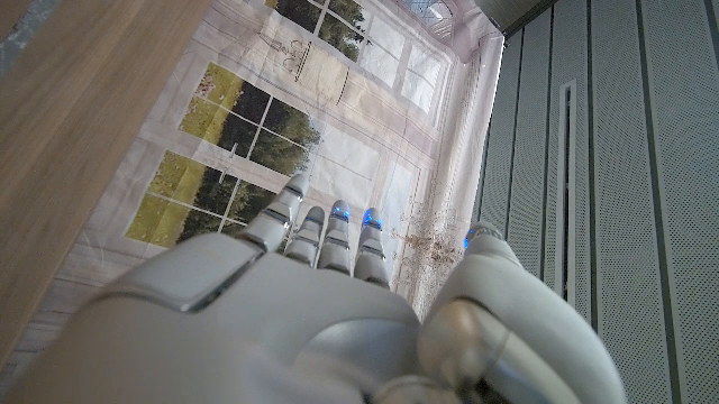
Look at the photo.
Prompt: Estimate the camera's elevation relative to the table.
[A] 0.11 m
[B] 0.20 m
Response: [B] 0.20 m

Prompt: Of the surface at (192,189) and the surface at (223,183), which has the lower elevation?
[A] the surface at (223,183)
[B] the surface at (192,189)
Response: [B] the surface at (192,189)

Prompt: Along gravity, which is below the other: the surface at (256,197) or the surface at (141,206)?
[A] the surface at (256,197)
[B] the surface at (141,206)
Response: [B] the surface at (141,206)

